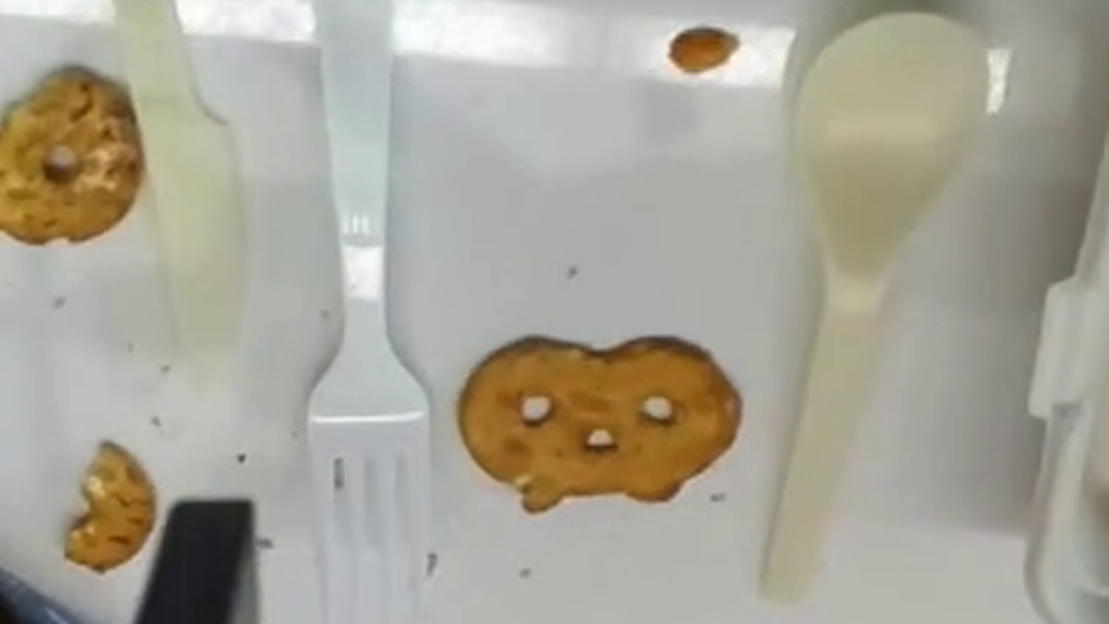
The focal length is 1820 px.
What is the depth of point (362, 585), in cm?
42.0
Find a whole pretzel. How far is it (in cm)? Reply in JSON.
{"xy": [602, 419], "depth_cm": 39.7}
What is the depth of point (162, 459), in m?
0.402
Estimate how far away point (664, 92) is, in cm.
35.9
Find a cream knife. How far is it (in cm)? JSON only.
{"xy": [159, 40], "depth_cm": 35.0}
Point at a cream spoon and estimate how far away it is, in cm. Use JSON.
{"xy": [880, 164], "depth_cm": 36.5}
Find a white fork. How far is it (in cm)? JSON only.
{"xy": [352, 189], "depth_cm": 36.4}
